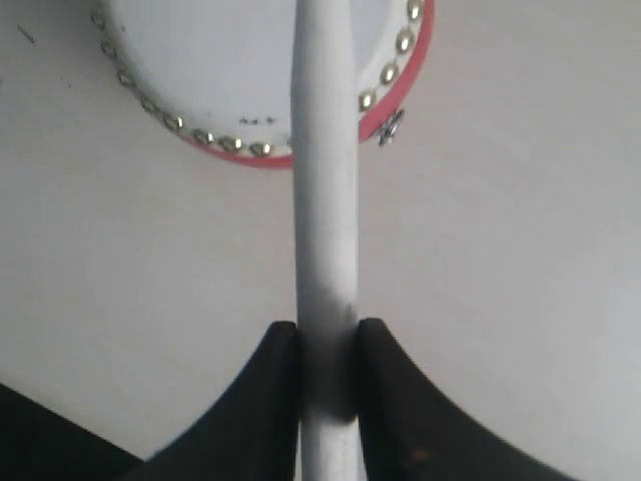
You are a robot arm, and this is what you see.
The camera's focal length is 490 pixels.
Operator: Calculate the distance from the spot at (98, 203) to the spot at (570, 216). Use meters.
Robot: about 0.280 m
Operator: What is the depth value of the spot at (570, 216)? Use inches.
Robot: about 11.2 in
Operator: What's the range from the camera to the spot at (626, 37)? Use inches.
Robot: about 10.5 in
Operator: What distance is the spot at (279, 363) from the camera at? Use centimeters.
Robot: about 9.5 cm
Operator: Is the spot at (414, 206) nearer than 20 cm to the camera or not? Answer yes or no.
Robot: no
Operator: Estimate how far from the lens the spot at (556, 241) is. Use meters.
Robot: about 0.288 m
